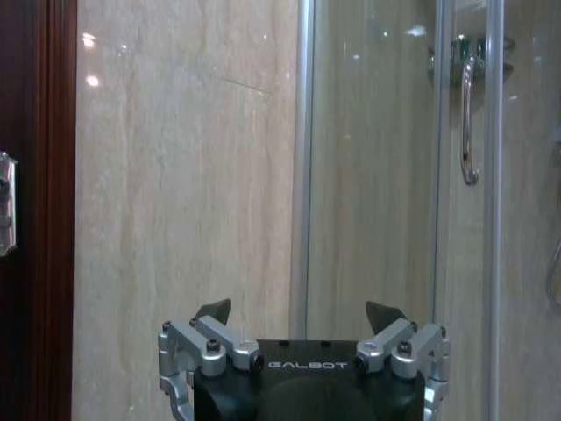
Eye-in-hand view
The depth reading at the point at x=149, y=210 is 61 centimetres.
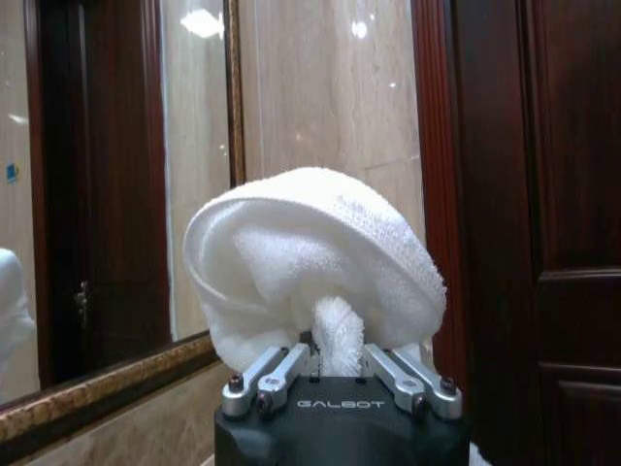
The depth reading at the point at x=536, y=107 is 63 centimetres.
